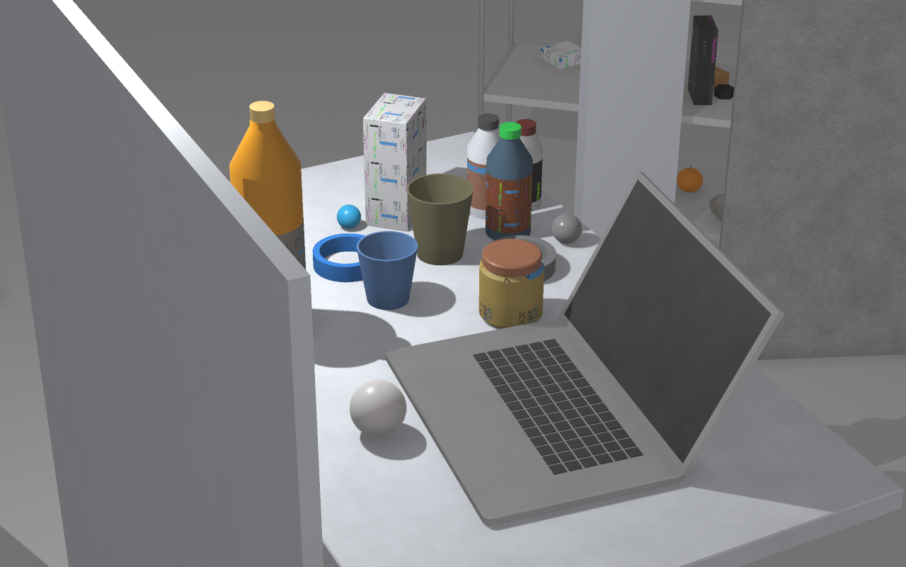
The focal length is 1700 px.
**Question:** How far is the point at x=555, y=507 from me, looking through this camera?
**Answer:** 6 ft

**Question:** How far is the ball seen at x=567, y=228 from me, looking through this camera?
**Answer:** 8 ft

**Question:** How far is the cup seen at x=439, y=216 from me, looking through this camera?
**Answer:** 8 ft

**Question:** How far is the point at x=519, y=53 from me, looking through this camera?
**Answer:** 13 ft

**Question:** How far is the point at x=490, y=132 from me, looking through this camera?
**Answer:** 8 ft

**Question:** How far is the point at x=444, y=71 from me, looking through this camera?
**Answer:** 15 ft

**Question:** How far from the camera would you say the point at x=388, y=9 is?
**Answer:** 17 ft

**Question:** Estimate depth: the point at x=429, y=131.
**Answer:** 14 ft

